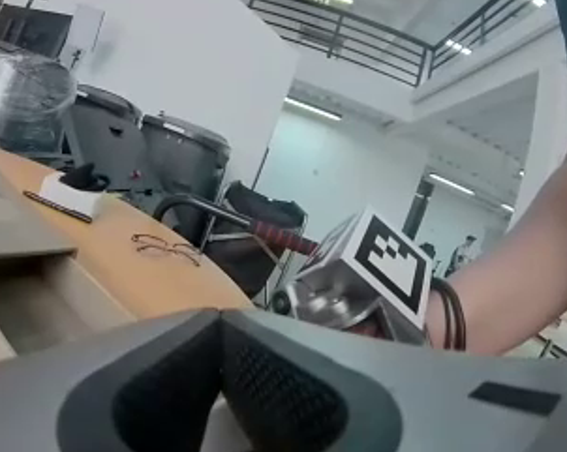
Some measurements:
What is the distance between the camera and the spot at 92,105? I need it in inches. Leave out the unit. 60.0
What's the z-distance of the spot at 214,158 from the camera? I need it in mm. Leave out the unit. 1765
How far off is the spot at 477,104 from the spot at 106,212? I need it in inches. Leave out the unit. 146.4
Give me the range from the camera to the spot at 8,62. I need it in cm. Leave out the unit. 71.8
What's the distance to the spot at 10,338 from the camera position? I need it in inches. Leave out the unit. 7.1
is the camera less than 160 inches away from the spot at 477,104 yes
